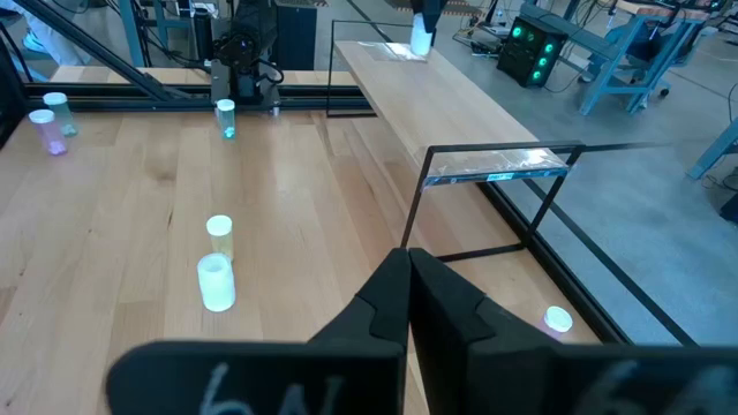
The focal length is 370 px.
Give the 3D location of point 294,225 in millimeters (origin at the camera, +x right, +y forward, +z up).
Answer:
(-101, 511, -30)

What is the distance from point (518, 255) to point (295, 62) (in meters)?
2.60

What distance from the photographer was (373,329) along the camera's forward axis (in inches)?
2.41

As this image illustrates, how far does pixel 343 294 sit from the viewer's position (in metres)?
0.44

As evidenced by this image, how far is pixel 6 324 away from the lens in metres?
0.35

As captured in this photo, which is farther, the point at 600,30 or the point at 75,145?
the point at 600,30

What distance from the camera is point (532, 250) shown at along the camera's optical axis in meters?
0.54

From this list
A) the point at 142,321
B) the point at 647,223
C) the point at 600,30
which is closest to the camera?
the point at 142,321

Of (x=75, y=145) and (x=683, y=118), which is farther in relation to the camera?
(x=683, y=118)

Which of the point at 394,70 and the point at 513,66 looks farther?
the point at 513,66

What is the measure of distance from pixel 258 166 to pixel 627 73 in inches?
164.70

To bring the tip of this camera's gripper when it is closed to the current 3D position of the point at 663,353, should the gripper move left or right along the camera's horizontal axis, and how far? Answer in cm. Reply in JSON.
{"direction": "right", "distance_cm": 1.6}

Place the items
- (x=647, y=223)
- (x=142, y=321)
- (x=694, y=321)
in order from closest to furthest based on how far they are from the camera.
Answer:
(x=142, y=321)
(x=694, y=321)
(x=647, y=223)

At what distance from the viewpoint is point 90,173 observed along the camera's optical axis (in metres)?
0.53

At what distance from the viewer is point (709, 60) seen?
4452 millimetres

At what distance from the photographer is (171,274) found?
421 mm

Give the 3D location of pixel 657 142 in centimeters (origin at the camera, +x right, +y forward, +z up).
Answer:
(247.9, 310.0, 52.2)

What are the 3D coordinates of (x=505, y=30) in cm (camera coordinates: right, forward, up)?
(161.5, 427.6, 202.6)

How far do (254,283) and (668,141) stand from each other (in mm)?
3910

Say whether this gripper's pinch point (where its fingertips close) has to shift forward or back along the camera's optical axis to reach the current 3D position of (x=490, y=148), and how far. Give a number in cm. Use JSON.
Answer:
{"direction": "forward", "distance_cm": 27.7}

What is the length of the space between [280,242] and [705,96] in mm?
5522

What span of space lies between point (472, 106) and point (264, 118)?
393mm

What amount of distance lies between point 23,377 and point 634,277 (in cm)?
222.1

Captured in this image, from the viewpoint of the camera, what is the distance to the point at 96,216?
1.536 feet

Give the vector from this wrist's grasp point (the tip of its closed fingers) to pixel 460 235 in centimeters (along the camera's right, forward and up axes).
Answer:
(12.7, 43.8, -2.9)

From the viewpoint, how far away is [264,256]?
462 mm

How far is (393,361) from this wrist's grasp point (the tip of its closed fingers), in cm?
7.7
